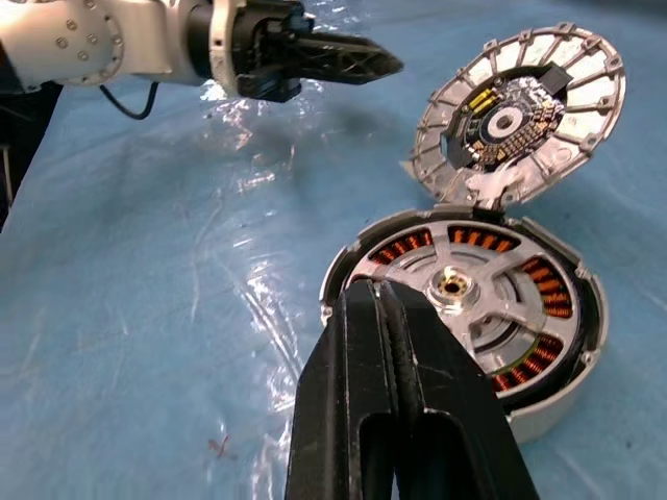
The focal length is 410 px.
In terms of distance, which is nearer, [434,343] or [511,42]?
[434,343]

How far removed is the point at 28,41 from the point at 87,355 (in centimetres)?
17.8

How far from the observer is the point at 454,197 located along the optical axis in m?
0.183

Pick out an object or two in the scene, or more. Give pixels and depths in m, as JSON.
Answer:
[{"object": "spoked rotor", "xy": [498, 313], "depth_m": 0.143}]

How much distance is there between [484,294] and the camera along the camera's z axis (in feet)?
0.490

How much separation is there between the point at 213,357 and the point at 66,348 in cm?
7.8

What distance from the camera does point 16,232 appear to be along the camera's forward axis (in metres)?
0.282

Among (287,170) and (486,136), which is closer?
(486,136)

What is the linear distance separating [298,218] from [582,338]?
0.506 ft

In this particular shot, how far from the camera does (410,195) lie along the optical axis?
23.5 cm

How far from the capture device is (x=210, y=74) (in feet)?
0.881

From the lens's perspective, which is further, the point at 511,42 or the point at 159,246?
the point at 159,246

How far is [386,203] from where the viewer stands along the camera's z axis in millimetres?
234

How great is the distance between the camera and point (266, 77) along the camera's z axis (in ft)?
0.837

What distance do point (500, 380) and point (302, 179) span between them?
0.175 meters

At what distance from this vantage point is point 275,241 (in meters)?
0.228

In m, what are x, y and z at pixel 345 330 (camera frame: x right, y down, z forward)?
(0.003, 0.014, 0.074)

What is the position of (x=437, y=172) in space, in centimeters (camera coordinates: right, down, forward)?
(5.1, -3.9, 19.5)
